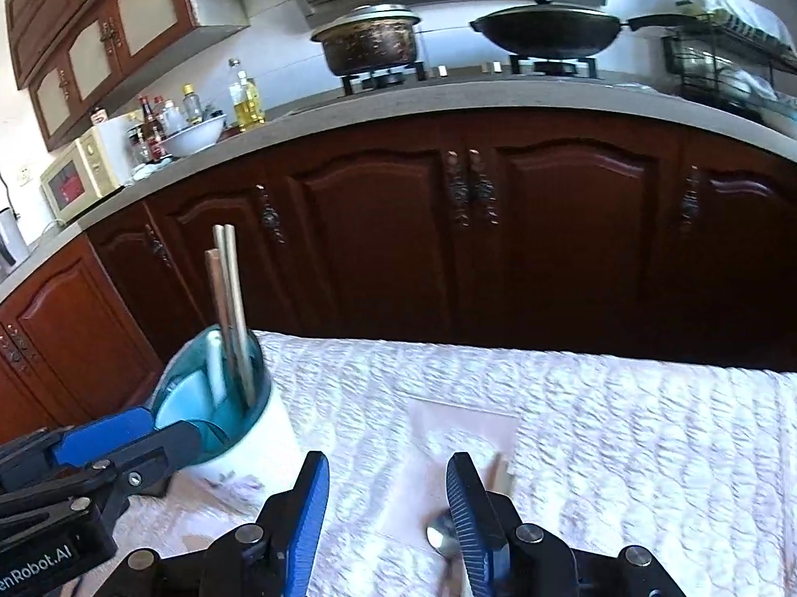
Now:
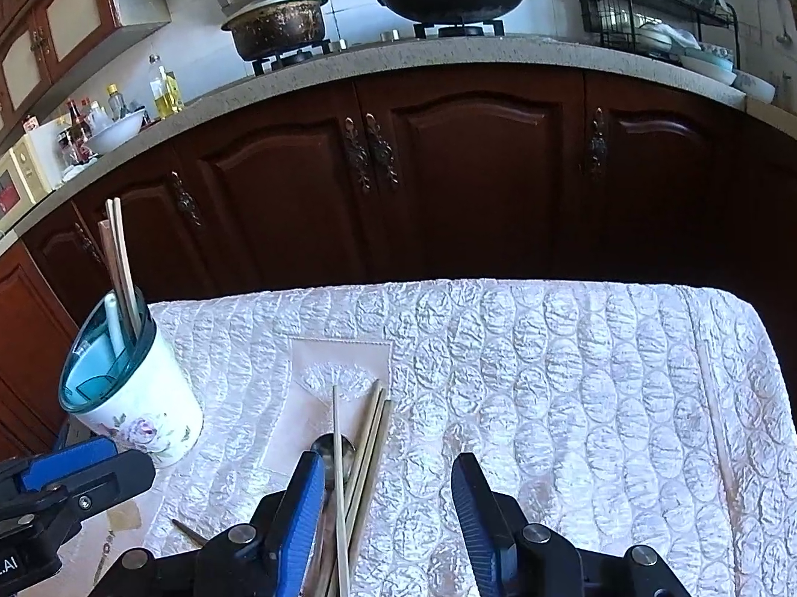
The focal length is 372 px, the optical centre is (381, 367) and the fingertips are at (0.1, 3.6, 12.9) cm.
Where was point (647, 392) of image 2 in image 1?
[735, 478]
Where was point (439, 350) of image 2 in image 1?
[563, 428]
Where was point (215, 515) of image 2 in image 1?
[324, 577]
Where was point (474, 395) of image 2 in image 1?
[592, 474]
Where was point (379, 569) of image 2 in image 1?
out of view
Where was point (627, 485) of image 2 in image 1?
[710, 566]
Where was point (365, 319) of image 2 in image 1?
[494, 388]
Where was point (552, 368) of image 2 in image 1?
[662, 452]
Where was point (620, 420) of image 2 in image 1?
[711, 504]
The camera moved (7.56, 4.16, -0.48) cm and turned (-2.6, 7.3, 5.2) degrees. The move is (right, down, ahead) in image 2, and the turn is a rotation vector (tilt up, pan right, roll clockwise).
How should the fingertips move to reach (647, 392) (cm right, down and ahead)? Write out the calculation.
Match in image 1: (735, 478)
Lens distortion: too large to triangulate
Depth ~ 26.0 cm
Right of the camera ~ 22.9 cm
Down from the camera ~ 2.1 cm
Offset = (right, down, depth) - fingertips = (22.9, 2.1, 26.0) - (0.1, 3.6, 12.9) = (22.8, -1.5, 13.1) cm
Between the fingers? no
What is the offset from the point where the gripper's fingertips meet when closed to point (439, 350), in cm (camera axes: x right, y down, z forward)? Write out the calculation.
Match in image 1: (563, 428)
Lens distortion: too large to triangulate
Depth ~ 32.6 cm
Right of the camera = (x - centre x) * depth / focal length = (439 - 381) * 32.6 / 372 = 5.1 cm
Down from the camera = (y - centre y) * depth / focal length = (350 - 367) * 32.6 / 372 = -1.5 cm
Offset = (right, down, depth) - fingertips = (5.1, -1.5, 32.6) - (0.1, 3.6, 12.9) = (5.0, -5.1, 19.7) cm
Between the fingers? no
